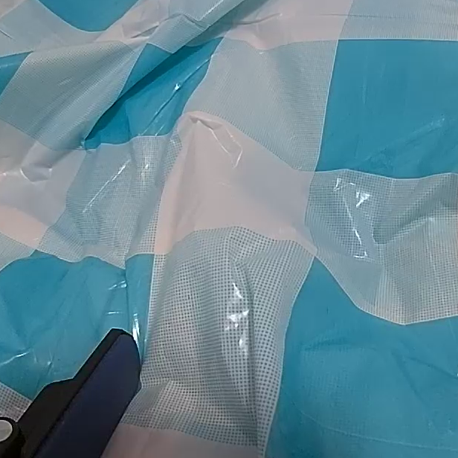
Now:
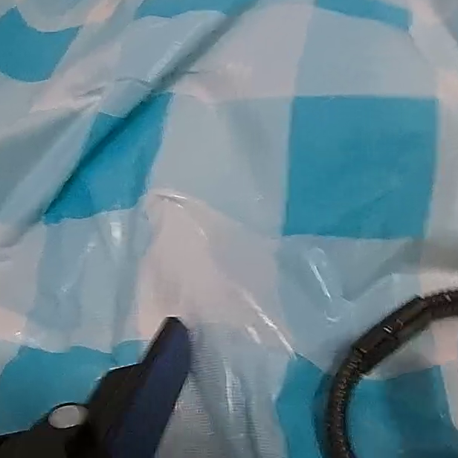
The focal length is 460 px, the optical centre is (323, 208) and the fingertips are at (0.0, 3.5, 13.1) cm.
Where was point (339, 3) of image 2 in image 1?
out of view
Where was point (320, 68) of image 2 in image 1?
[368, 16]
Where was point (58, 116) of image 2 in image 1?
[109, 48]
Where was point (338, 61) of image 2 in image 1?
[387, 12]
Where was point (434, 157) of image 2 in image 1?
out of view
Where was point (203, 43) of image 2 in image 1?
out of view
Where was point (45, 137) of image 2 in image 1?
[94, 67]
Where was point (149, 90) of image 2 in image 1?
[200, 31]
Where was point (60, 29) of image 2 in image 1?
out of view
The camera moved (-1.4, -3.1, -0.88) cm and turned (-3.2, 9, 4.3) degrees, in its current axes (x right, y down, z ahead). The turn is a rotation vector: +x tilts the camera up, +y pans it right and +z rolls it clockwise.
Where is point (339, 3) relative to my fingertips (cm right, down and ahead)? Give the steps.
Same point in image 1: out of view, so can't triangulate
Depth ≈ 21.1 cm
Right of the camera ≈ 0.8 cm
Down from the camera ≈ -10.1 cm
From the fingertips = (right, down, depth) − fingertips = (0.8, -10.1, 21.1) − (0.0, 3.5, 13.1) = (0.8, -13.6, 8.0) cm
If I closed now, would that point be between the fingertips? no
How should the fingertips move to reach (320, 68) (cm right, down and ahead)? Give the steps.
Same point in image 1: (368, 16)
Lens distortion: too large to triangulate
Depth ≈ 18.5 cm
Right of the camera ≈ -0.1 cm
Down from the camera ≈ -5.8 cm
From the fingertips = (right, down, depth) − fingertips = (-0.1, -5.8, 18.5) − (0.0, 3.5, 13.1) = (-0.1, -9.3, 5.4) cm
If I closed now, would that point be between the fingertips? no
